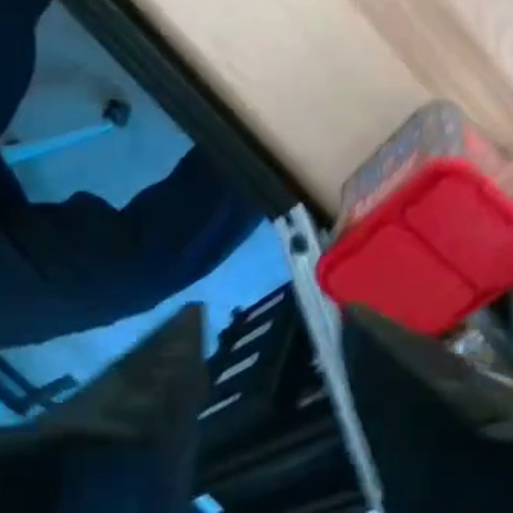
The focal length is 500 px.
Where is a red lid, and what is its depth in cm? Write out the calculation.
Position in the image: (446, 245)
Edges: (382, 201), (475, 309)
Apparent size = sqrt((475 - 382)^2 + (309 - 201)^2) = 143 px
Physical size ≈ 4.7 cm
Depth = focal length * physical size / apparent size = 500 * 4.7 / 143 = 16.4 cm
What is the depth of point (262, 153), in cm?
25.5
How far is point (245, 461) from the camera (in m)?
0.34
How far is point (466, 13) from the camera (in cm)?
19.5
